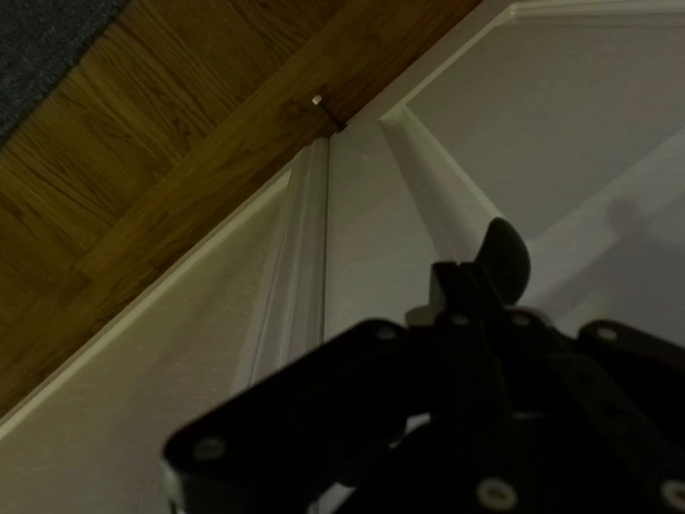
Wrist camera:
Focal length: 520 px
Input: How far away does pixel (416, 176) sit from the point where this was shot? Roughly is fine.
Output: 501 mm.
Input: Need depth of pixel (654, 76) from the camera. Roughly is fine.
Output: 317 mm.
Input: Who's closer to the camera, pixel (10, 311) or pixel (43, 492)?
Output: Pixel (43, 492).
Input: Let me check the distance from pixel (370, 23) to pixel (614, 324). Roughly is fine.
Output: 957 mm.
